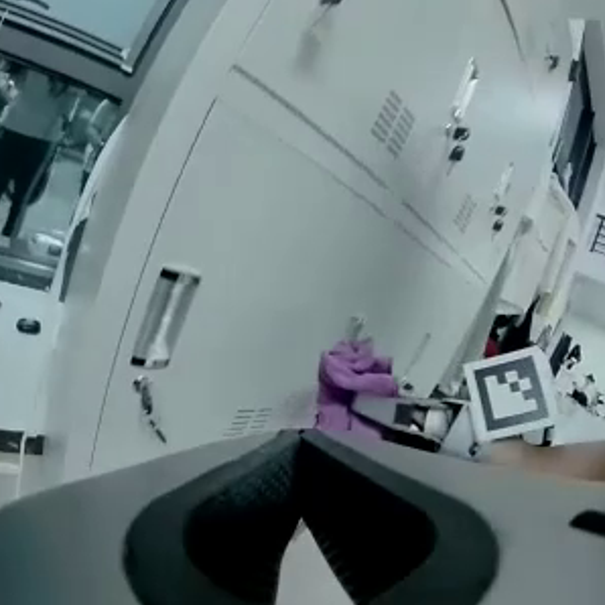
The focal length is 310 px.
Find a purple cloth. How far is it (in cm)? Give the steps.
Location: (352, 368)
Edge pixels: (320, 385), (397, 390)
Span in the image = sqrt((397 - 320)^2 + (390 - 385)^2) = 77 px
True span: about 8.0 cm
Depth = focal length * true span / span in the image = 310 * 8.0 / 77 = 32.2 cm
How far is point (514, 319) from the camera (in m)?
2.02
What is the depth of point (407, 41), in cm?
31.0
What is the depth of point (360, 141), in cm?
33.4
